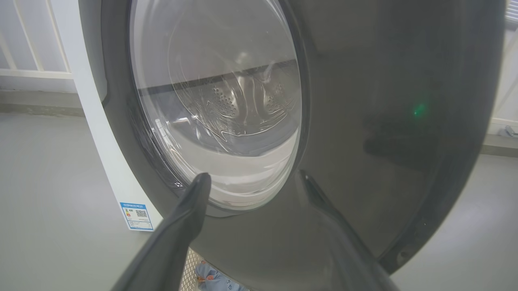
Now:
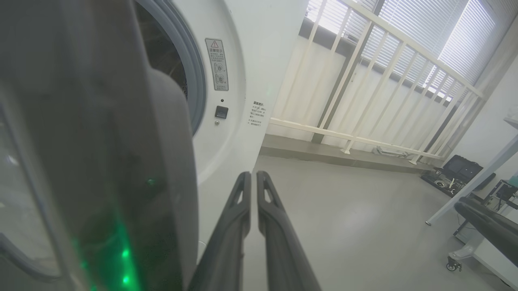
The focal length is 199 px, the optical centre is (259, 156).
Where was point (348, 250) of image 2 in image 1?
[470, 247]
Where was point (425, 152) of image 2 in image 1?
out of view
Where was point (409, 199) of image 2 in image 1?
out of view
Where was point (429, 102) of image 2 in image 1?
out of view
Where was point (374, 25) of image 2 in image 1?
out of view
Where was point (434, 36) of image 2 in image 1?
out of view
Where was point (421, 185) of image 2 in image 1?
out of view
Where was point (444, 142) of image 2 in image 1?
out of view
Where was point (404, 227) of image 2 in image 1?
out of view
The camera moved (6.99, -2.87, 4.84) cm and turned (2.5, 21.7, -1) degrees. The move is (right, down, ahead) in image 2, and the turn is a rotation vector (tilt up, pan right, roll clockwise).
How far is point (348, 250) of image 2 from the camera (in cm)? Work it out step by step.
In image 1: (470, 247)
Lens distortion: too large to triangulate
Depth by eye ≈ 80.9 cm
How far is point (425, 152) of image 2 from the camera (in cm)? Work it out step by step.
In image 1: out of view, so can't triangulate
Depth by eye ≈ 223.7 cm
